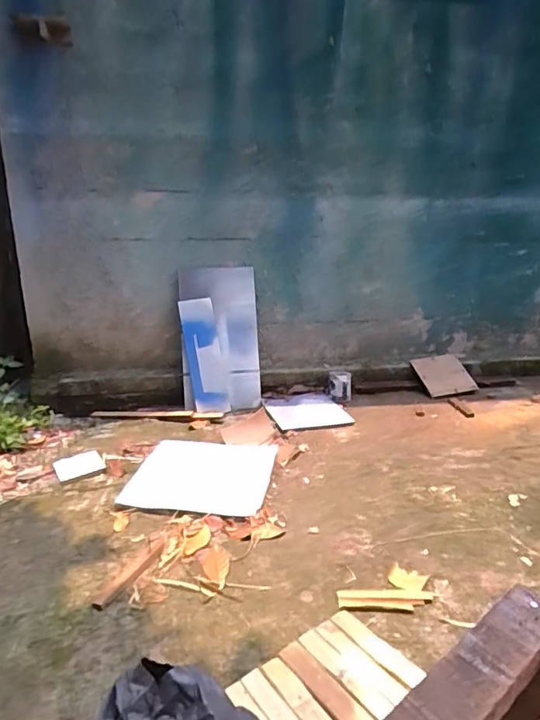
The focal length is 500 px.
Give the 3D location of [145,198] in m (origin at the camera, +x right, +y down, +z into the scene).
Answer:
(-0.525, -0.682, 2.092)

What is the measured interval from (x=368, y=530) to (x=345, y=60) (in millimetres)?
1941

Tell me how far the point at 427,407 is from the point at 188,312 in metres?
1.13

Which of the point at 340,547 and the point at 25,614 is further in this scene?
the point at 340,547

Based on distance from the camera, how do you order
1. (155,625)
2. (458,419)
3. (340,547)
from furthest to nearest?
1. (458,419)
2. (340,547)
3. (155,625)

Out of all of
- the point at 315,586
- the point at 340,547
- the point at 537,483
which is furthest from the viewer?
the point at 537,483

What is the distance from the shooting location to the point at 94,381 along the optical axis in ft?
7.14

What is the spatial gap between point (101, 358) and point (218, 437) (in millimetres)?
735

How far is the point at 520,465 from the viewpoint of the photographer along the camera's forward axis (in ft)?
5.63

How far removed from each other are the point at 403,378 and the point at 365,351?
22.4 cm

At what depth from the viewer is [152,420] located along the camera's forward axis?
205.5 cm

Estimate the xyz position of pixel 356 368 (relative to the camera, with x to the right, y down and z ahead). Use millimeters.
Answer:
(424, 40, 2434)

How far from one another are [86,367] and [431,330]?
1.71m

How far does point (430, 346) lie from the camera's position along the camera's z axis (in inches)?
99.75

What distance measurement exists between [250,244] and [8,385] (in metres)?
1.22

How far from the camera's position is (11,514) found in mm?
1477

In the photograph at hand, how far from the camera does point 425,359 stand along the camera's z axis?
2498 mm

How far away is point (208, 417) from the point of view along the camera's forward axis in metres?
2.07

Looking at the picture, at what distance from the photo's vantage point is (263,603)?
1.14 meters

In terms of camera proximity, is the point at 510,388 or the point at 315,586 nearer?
the point at 315,586

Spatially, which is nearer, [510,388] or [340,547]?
[340,547]

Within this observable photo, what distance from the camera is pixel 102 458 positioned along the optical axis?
1.77m

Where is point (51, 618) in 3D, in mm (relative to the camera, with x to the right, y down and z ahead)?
(-483, 573, 1098)
